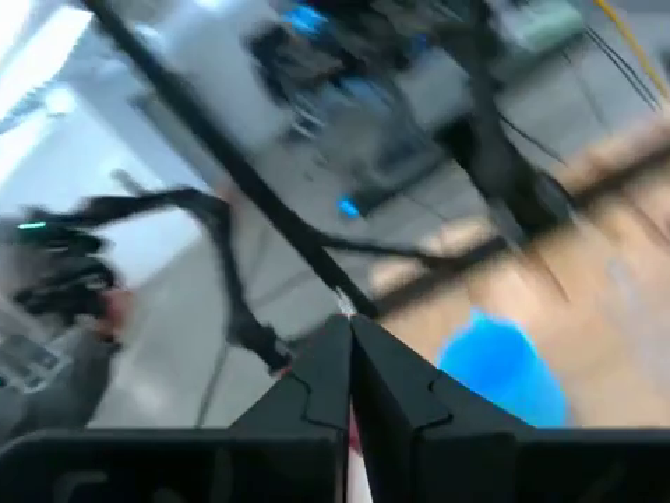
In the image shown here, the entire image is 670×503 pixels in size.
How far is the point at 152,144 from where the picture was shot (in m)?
3.723

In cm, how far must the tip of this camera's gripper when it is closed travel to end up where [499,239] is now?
51.7

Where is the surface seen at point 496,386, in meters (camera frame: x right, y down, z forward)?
(0.149, 0.125, 0.426)

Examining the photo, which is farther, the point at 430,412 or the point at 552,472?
the point at 430,412

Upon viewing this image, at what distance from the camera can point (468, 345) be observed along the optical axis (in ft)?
1.393

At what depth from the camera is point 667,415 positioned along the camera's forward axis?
34.0cm

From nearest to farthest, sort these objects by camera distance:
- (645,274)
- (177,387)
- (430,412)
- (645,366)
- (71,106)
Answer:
(430,412) → (645,366) → (645,274) → (177,387) → (71,106)

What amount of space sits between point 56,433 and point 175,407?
3.037 m

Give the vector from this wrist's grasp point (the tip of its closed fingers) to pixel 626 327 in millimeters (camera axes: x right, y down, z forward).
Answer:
(247, 47, 293)

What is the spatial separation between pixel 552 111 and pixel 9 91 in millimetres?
3555

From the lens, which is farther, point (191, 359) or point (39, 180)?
point (39, 180)

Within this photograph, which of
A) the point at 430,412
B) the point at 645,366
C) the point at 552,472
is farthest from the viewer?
the point at 645,366

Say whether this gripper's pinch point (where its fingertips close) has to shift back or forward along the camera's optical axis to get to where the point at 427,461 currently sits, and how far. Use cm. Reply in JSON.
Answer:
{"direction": "back", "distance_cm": 5.2}

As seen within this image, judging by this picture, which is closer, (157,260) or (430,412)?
(430,412)

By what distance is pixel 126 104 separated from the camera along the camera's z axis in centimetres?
357.1

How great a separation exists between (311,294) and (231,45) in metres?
2.646

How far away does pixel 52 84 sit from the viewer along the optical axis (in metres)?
3.368

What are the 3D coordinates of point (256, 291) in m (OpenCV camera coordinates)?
(-0.562, 0.281, 3.182)

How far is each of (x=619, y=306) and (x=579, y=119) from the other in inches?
85.46

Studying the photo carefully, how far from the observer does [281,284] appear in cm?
301.1

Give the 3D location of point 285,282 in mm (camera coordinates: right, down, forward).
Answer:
(-332, 207, 2982)

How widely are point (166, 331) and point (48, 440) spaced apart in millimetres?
3856

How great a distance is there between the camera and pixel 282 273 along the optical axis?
311.3 centimetres

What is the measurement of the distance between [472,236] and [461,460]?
597 mm

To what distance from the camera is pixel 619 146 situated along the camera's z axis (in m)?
0.587

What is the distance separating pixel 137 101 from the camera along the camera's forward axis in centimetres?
359.8

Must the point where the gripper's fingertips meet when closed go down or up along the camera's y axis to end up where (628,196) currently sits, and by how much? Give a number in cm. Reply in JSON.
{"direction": "up", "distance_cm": 8.0}
